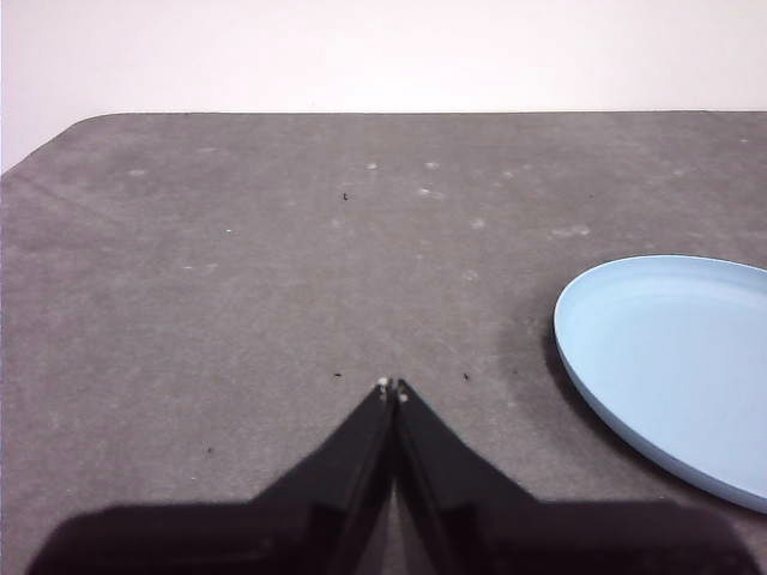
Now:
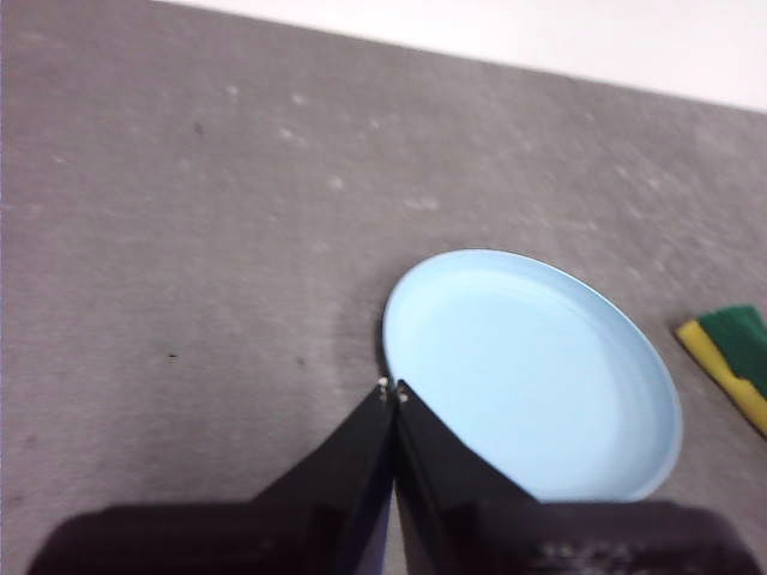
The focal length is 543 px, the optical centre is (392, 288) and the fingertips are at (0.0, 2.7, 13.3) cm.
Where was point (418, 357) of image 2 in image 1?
[600, 367]
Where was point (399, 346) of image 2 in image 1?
[575, 357]
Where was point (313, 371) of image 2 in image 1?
[481, 385]
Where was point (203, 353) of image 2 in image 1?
[366, 372]
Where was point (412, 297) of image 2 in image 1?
[580, 307]
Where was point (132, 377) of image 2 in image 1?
[301, 394]
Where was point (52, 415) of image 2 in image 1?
[229, 428]
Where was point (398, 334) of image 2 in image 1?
[572, 343]
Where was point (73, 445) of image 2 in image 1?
[249, 454]
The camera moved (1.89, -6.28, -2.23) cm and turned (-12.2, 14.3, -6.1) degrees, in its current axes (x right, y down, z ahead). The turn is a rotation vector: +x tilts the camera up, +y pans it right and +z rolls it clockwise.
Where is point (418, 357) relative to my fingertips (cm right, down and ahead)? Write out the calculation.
Same point in image 1: (600, 367)
Lens distortion: small
Corrected for the turn = (600, 367) rotated by (12.2, -14.3, 6.1) degrees = (451, 262)
Disparity in y = 262 - 357 = -95 px
Pixels from centre = 262 - 288 = -26 px
Depth = (focal length * move down - pixels from centre * move ahead) / disparity = (543 * (-6.28) - (-26) * (-2.23)) / (-95) = (-3410.04 - 57.98) / (-95) = -3468.02 / (-95) = 36.5 cm
Right of the camera = (x - centre x) * depth / focal length = (418 - 392) * 36.5 / 543 = 1.7 cm
Down from the camera = (y - centre y) * depth / focal length = (357 - 288) * 36.5 / 543 = 4.6 cm
From the fingertips = (right, down, depth) - fingertips = (1.7, 4.6, 36.5) - (0.0, 2.7, 13.3) = (1.7, 1.9, 23.2) cm
Would the fingertips close on that exact spot? no
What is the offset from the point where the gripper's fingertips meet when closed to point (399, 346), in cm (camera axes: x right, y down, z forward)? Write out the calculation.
Same point in image 1: (575, 357)
Lens distortion: small
Corrected for the turn = (575, 357) rotated by (12.2, -14.3, 6.1) degrees = (430, 251)
Disparity in y = 251 - 346 = -95 px
Pixels from centre = 251 - 288 = -37 px
Depth = (focal length * move down - pixels from centre * move ahead) / disparity = (543 * (-6.28) - (-37) * (-2.23)) / (-95) = (-3410.04 - 82.51) / (-95) = -3492.55 / (-95) = 36.8 cm
Right of the camera = (x - centre x) * depth / focal length = (399 - 392) * 36.8 / 543 = 0.5 cm
Down from the camera = (y - centre y) * depth / focal length = (346 - 288) * 36.8 / 543 = 3.9 cm
From the fingertips = (right, down, depth) - fingertips = (0.5, 3.9, 36.8) - (0.0, 2.7, 13.3) = (0.5, 1.2, 23.5) cm
Would the fingertips close on that exact spot? no
